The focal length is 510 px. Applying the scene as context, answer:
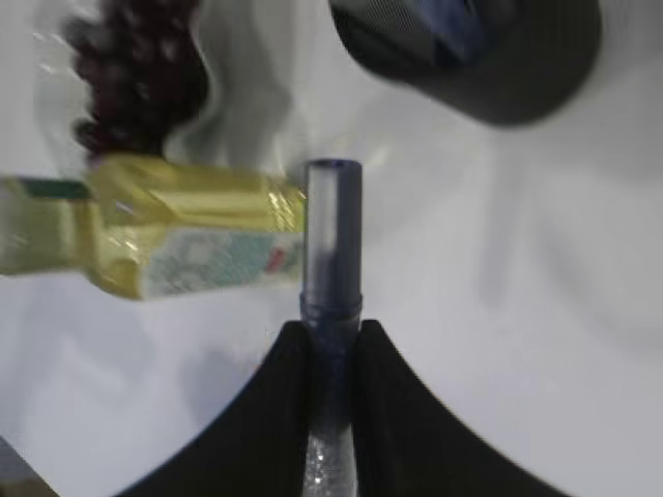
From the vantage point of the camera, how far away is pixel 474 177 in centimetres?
27.4

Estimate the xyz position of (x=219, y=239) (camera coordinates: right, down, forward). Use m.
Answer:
(-0.059, 0.005, 0.262)

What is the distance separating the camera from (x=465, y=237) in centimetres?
27.9

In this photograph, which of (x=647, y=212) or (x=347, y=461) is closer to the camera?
(x=347, y=461)

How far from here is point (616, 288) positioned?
0.779 ft

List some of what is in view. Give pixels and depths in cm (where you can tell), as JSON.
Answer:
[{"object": "blue glitter glue pen", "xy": [332, 242], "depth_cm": 10.1}, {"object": "yellow bottle", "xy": [155, 242], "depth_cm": 23.5}, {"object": "black mesh pen holder", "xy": [486, 52]}]

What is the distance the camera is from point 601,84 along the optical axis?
23.7 cm

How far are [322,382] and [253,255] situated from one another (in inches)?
7.51

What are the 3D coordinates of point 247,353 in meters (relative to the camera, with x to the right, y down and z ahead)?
(-0.065, 0.093, 0.380)

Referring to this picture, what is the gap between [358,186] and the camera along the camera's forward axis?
10.2cm

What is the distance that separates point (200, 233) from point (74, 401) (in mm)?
384

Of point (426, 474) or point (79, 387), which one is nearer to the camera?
point (426, 474)

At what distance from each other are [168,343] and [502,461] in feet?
1.341

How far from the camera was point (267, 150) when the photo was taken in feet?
1.183

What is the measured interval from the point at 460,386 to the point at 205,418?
0.731 ft

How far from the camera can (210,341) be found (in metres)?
0.403

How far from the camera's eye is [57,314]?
1.786ft

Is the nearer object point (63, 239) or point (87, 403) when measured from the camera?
point (63, 239)
